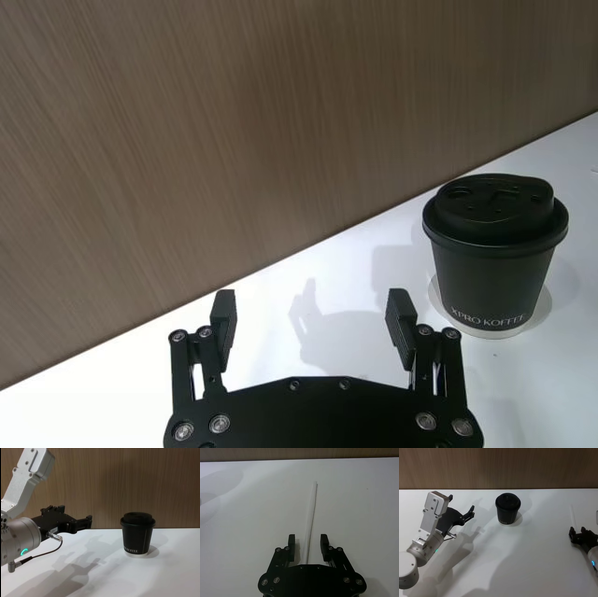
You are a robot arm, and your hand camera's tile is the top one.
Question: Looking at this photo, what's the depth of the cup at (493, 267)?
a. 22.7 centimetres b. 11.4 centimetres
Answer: a

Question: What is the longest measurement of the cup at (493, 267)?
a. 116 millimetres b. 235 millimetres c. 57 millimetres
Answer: a

